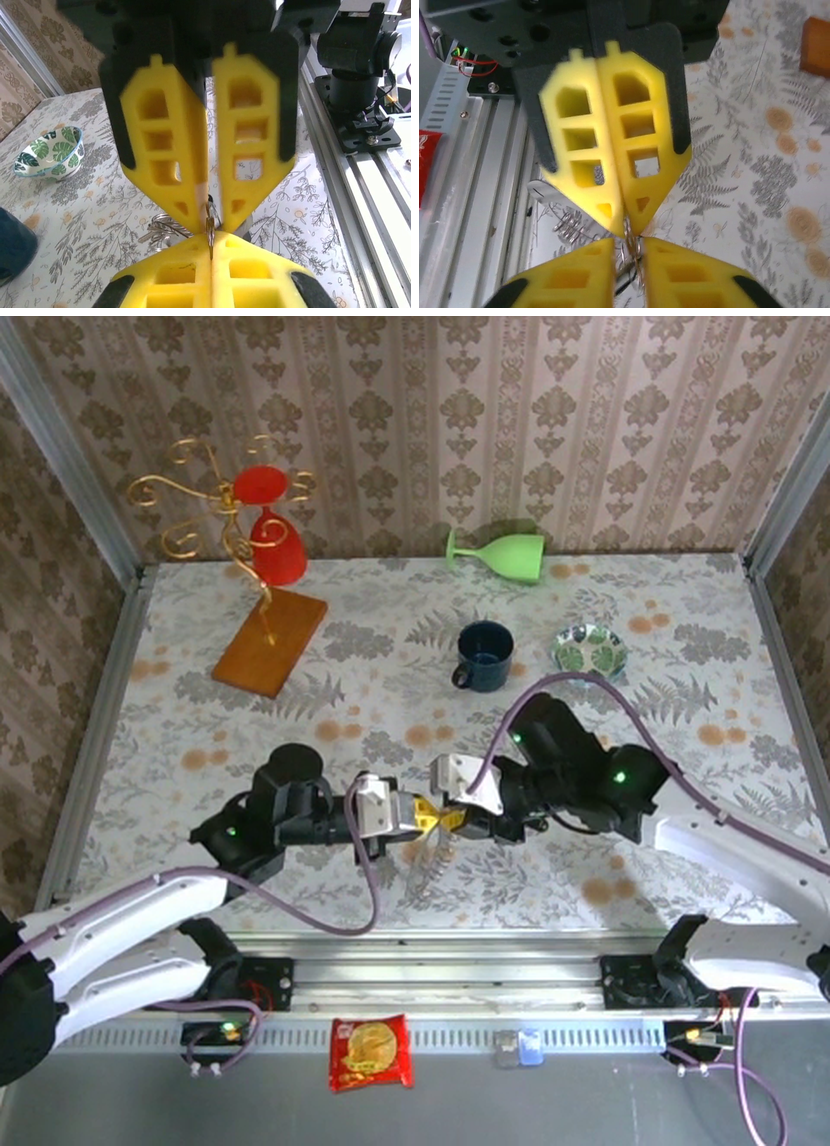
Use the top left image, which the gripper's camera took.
Operator: What's the range from the camera to the metal rail seen at (x=360, y=173)? Measure in millimeters.
Robot: 312
Operator: The metal rail seen at (x=360, y=173), relative to the gripper: left side or right side?
Robot: right
